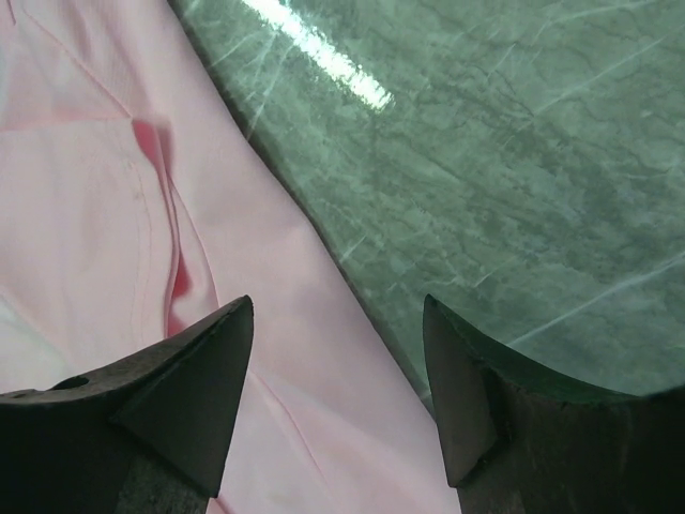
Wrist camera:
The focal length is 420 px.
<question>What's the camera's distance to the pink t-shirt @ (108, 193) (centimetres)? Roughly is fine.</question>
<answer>21cm</answer>
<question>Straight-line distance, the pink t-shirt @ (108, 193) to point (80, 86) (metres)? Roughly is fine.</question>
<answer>0.05m</answer>
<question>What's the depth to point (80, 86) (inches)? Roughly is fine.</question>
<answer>8in</answer>
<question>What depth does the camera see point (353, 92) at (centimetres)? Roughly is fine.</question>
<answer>17cm</answer>
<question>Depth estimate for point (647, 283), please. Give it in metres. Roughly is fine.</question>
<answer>0.17m</answer>
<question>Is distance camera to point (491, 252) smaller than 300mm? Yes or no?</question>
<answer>yes</answer>
